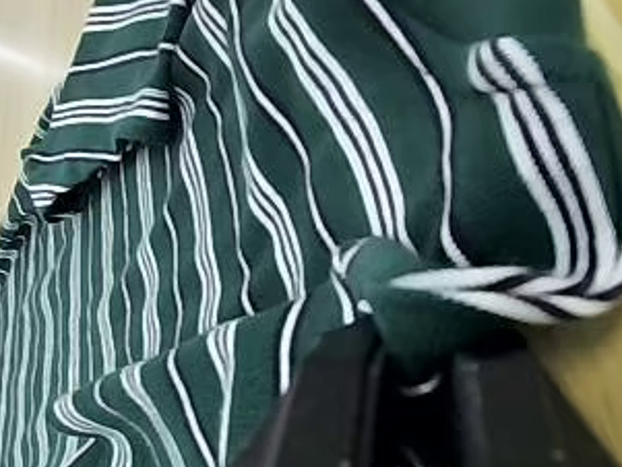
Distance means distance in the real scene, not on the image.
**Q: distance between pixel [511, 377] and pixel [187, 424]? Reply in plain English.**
In the real scene, pixel [511, 377] and pixel [187, 424] are separated by 9.8 centimeters, point to point.

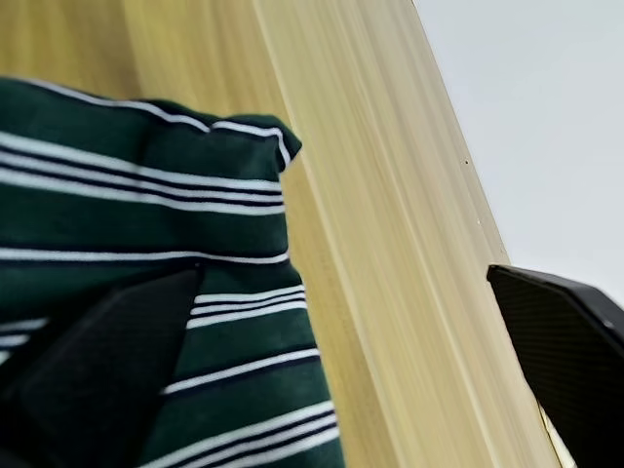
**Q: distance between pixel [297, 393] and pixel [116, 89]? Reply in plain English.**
In the real scene, pixel [297, 393] and pixel [116, 89] are separated by 13.2 centimeters, point to point.

